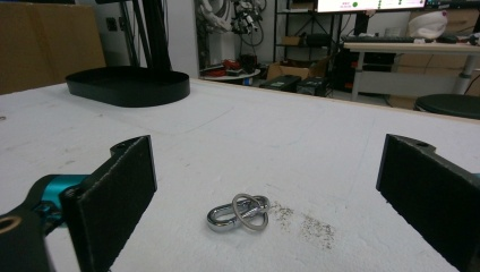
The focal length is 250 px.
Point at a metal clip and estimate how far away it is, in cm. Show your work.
Position in the image: (253, 206)
Edge pixels: (207, 214), (267, 210)
Apparent size = sqrt((267 - 207)**2 + (214 - 210)**2) = 60 px
True size ~ 4.4 cm
Depth = focal length * true size / apparent size = 250 * 4.4 / 60 = 18.3 cm
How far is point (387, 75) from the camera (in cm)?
162.7
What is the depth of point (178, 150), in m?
0.278
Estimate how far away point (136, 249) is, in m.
0.158
